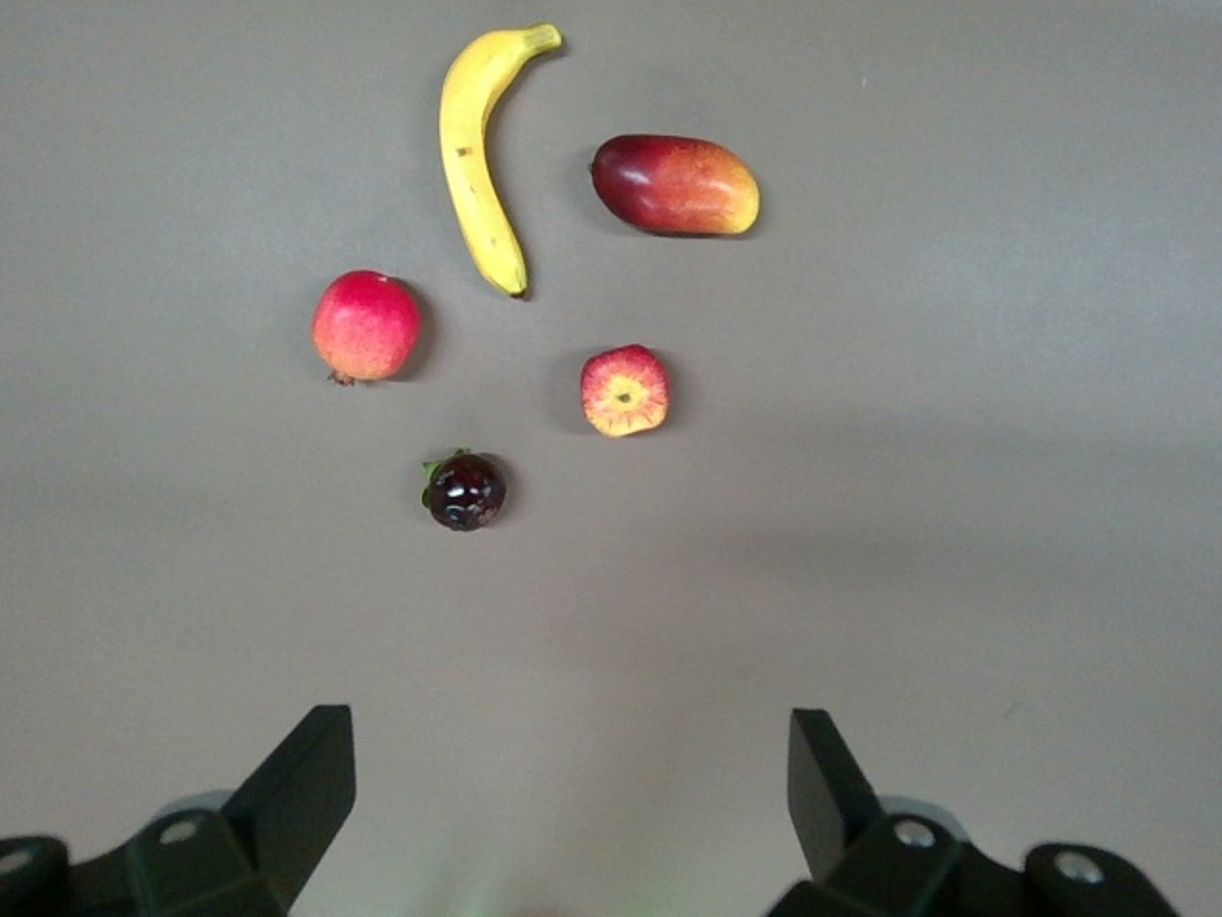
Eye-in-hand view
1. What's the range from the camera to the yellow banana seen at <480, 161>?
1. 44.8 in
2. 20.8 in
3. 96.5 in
2
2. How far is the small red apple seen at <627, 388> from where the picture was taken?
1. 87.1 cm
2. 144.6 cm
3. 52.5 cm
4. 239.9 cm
3
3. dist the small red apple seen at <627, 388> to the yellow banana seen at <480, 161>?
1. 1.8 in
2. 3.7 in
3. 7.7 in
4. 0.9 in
3
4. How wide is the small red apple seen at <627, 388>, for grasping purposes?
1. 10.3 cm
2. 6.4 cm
2
